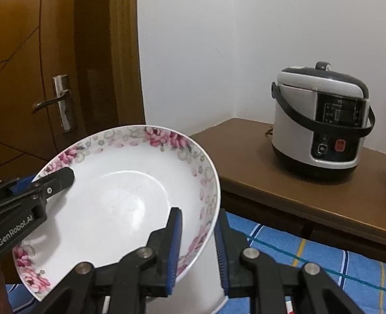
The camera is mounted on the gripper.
Between the white rice cooker near column 320, row 122 and the brown side table near column 317, row 202, the distance is 5.2 inches.
The brown side table near column 317, row 202 appears at a camera distance of 11.2 inches.
Point column 254, row 165 appears at a camera distance of 16.1 inches.
Relative to the camera, the white rice cooker near column 320, row 122 sits at a depth of 11.0 inches.
Looking through the camera, point column 306, row 199 is about 11.5 inches away.
